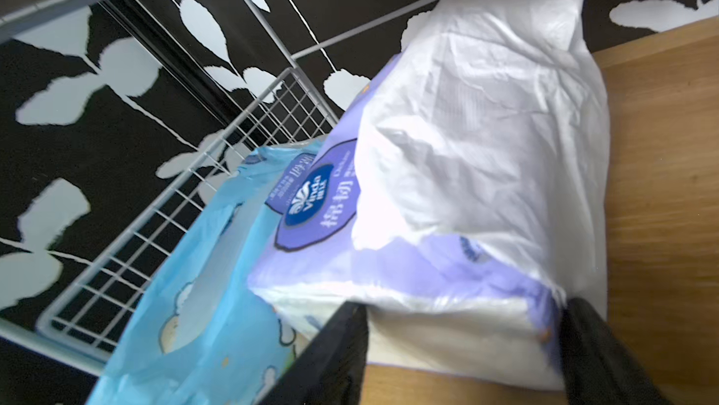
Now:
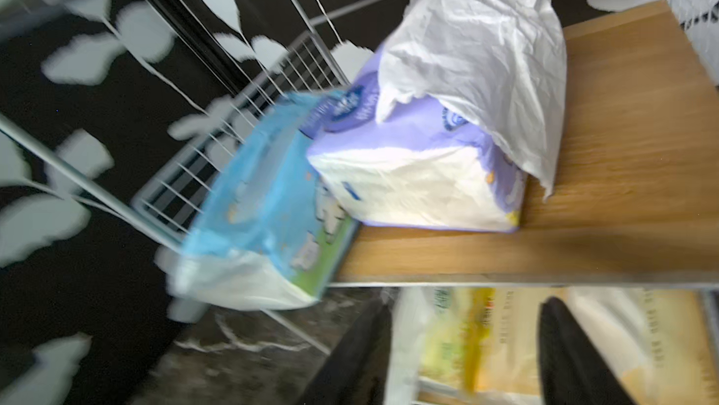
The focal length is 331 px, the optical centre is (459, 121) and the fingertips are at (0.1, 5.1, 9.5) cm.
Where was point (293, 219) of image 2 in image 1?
[240, 362]
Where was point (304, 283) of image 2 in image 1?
out of view
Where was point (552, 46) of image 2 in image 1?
[597, 108]
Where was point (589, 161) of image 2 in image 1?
[655, 259]
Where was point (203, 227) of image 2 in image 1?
[115, 372]
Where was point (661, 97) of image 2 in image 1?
out of view
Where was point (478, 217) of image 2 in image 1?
[516, 372]
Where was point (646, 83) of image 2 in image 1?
out of view
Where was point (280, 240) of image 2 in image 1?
[217, 403]
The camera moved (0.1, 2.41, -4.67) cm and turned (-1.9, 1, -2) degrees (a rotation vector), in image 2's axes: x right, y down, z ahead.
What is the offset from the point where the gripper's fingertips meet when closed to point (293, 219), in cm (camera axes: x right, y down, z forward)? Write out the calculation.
In image 1: (240, 362)
Lens distortion: small
With the camera's turn undone = (240, 362) rotated by (1.9, -1, 2) degrees = (229, 341)
Parallax in y = 341 - 219 = 122 px
Pixels from centre = 341 - 121 = 220 px
Depth = (focal length · move down - pixels from centre · move ahead) / parallax = (331 · 2.41 - 220 · (-4.67)) / 122 = (797.71 - (-1027.4)) / 122 = 1825.11 / 122 = 15.0 cm
Right of the camera ≈ -7.5 cm
Down from the camera ≈ 4.2 cm
From the fingertips = (right, down, depth) - fingertips = (-7.5, 4.2, 15.0) - (0.1, 5.1, 9.5) = (-7.6, -0.9, 5.5) cm
Would the fingertips close on that exact spot? no
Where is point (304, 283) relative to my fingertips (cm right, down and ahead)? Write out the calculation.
In image 1: out of view, so can't triangulate
Depth ≈ 15.6 cm
Right of the camera ≈ -7.3 cm
Down from the camera ≈ 7.1 cm
From the fingertips = (right, down, depth) - fingertips = (-7.3, 7.1, 15.6) - (0.1, 5.1, 9.5) = (-7.4, 2.0, 6.1) cm
Would the fingertips close on that exact spot? no
